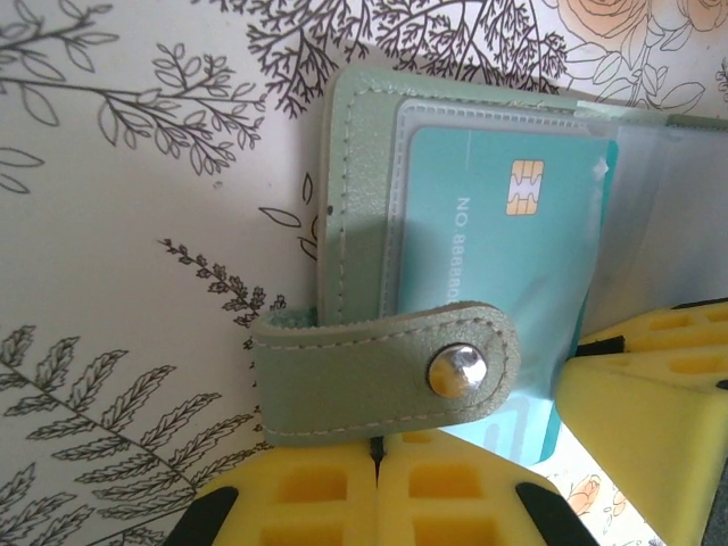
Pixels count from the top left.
Prompt: Longest visible extent of the snap strap?
a: 17.3 cm
b: 8.7 cm
c: 4.3 cm
d: 2.2 cm
Response: c

Prompt: distance the round metal snap @ (458, 369) and the teal credit card @ (504, 207)
a: 3.6 cm
b: 0.5 cm
c: 1.9 cm
d: 1.0 cm
Response: a

